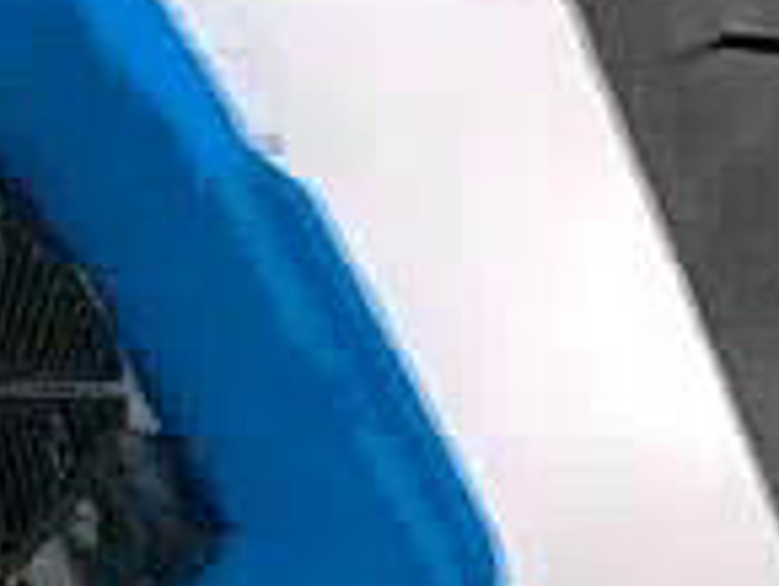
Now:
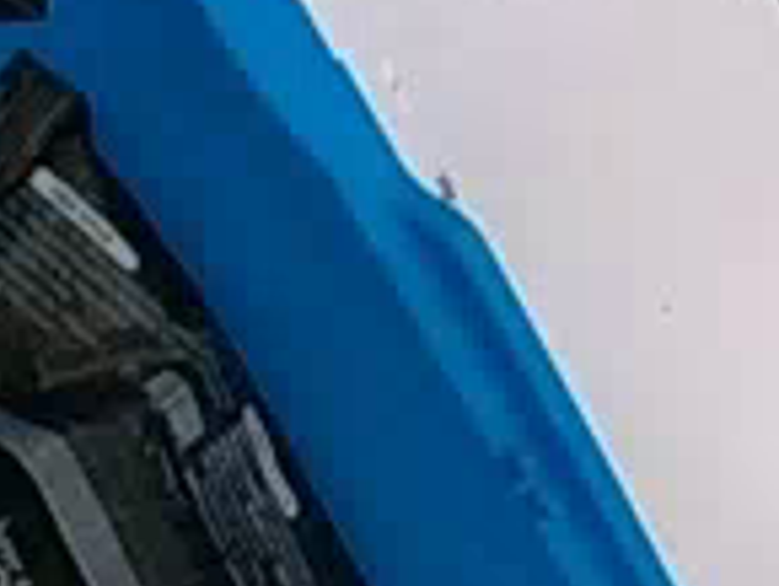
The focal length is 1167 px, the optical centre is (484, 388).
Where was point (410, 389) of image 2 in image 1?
[254, 325]
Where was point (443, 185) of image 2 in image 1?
[267, 142]
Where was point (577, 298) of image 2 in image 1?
[382, 240]
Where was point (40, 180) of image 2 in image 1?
out of view
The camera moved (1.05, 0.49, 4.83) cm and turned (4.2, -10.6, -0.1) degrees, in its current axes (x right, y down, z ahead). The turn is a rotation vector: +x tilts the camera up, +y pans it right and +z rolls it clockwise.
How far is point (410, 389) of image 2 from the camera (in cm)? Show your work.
Match in image 1: (254, 325)
Lens distortion: small
Corrected for the turn = (254, 325) rotated by (-4.2, 10.6, 0.1) degrees = (473, 411)
Shift in x = 473 - 410 = 63 px
Pixels from centre = 473 - 484 = -11 px
Depth = (focal length × move right - pixels from centre × move ahead) / shift = (1167 × 1.05 - (-11) × 4.83) / 63 = (1225.35 - (-53.13)) / 63 = 1278.48 / 63 = 20.3 cm
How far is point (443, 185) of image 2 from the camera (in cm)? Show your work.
Match in image 1: (267, 142)
Lens distortion: small
Corrected for the turn = (267, 142) rotated by (-4.2, 10.6, 0.1) degrees = (487, 234)
Shift in y = 234 - 185 = 49 px
Pixels from centre = 234 - 388 = -154 px
Depth = (focal length × move down - pixels from centre × move ahead) / shift = (1167 × 0.49 - (-154) × 4.83) / 49 = (571.83 - (-743.82)) / 49 = 1315.65 / 49 = 26.9 cm
